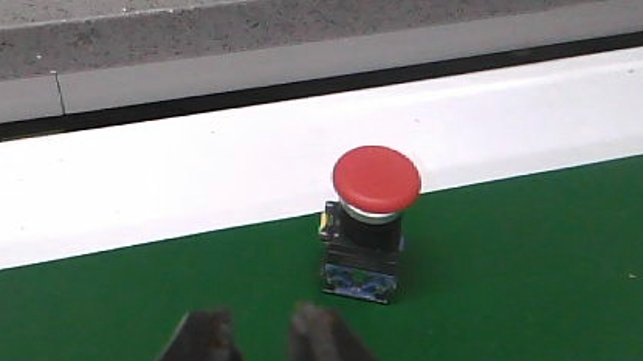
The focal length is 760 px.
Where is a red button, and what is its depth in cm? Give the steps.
Location: (377, 180)
Opposite edges: (333, 179), (420, 179)
Apparent size = 420 - 333 = 87 px
Actual size ≈ 3.7 cm
Distance = focal length * actual size / apparent size = 760 * 3.7 / 87 = 32.3 cm
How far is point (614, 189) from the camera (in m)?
0.418
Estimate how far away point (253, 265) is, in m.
0.381
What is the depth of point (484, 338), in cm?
35.4
